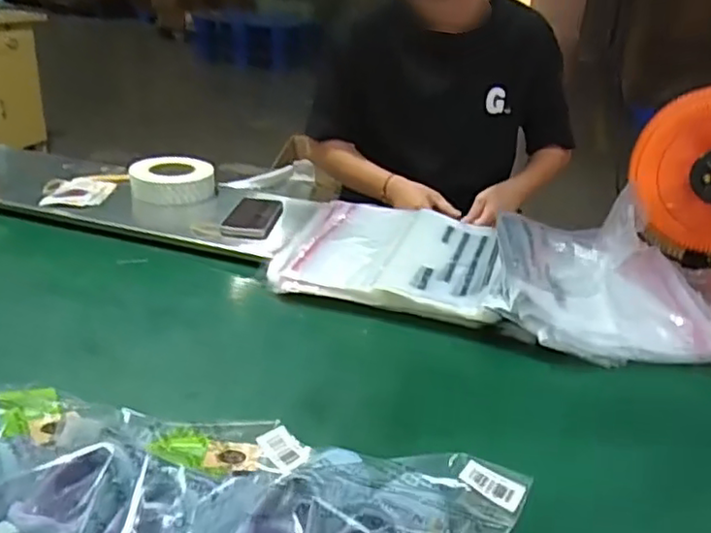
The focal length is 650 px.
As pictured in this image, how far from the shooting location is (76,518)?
46.0 cm

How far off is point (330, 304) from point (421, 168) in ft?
1.408

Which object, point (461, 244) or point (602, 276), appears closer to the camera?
point (602, 276)

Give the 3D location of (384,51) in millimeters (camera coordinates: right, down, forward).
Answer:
(51, -371, 1120)

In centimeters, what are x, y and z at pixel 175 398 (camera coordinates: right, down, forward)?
(-18.8, 13.8, 69.2)

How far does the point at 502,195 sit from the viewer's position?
3.712 feet

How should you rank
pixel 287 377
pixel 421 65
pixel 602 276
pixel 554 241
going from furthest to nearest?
pixel 421 65 > pixel 554 241 > pixel 602 276 > pixel 287 377

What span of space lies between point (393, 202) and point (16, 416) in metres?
0.775

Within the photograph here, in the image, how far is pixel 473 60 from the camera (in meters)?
1.125

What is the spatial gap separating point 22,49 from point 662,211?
2443 millimetres

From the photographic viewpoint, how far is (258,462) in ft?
1.806

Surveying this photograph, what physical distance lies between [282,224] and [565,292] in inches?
17.51

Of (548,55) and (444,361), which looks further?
(548,55)

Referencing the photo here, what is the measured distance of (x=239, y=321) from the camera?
846 millimetres

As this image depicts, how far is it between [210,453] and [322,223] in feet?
1.798

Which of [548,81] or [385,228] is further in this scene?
[548,81]

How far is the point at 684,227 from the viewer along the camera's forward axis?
1068 mm

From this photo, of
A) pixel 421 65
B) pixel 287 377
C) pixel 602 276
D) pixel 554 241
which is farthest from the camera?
pixel 421 65

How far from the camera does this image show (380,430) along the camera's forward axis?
0.647 metres

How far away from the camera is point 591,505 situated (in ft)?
1.842

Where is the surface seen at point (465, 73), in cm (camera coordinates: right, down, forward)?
(19.3, -34.1, 113.5)

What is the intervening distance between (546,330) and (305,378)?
0.975 ft

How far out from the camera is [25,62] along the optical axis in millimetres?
2588
